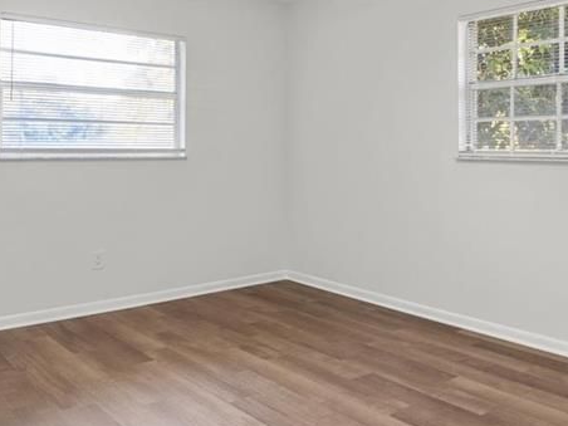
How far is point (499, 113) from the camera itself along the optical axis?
387 centimetres

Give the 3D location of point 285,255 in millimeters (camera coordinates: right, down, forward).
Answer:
(39, 382, 5801)

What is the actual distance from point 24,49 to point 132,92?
2.69 ft

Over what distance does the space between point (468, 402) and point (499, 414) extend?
174 millimetres

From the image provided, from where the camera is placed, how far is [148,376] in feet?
11.1

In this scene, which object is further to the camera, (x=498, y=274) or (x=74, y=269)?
(x=74, y=269)

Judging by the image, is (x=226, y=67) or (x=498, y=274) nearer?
(x=498, y=274)

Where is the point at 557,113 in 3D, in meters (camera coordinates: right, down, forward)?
(1.64, -0.60, 3.52)

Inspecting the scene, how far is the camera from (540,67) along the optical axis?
11.8ft

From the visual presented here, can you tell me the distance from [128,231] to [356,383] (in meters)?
2.39

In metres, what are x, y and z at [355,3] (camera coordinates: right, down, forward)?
(0.59, -1.71, 4.85)

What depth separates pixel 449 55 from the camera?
4099 mm

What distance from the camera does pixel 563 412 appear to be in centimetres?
274

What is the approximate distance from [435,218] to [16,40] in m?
3.14

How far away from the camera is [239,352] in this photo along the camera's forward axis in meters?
3.73

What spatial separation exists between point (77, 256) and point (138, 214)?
55cm

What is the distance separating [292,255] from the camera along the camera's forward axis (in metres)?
5.75

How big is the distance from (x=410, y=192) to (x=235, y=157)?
5.47 feet

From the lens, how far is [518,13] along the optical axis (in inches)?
145

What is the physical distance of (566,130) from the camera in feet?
11.4

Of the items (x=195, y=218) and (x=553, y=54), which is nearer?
(x=553, y=54)
